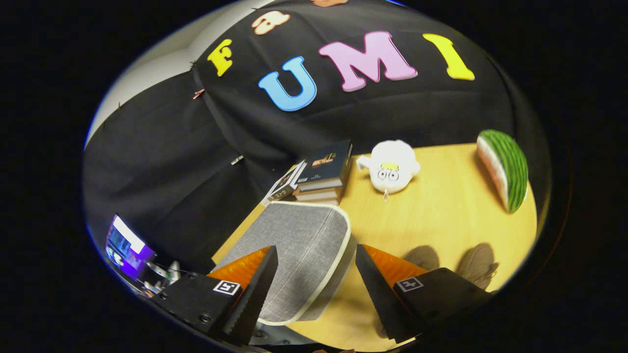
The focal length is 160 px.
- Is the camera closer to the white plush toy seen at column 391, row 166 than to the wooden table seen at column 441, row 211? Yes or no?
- No
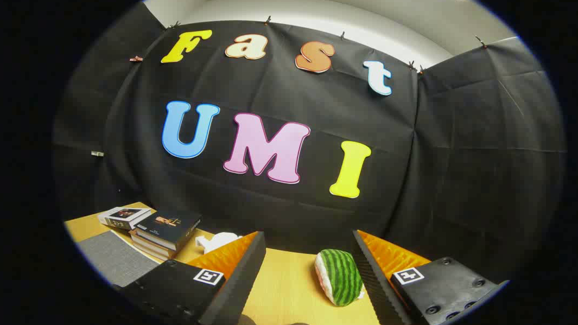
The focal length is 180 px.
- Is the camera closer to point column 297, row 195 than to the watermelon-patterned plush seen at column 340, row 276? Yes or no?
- No
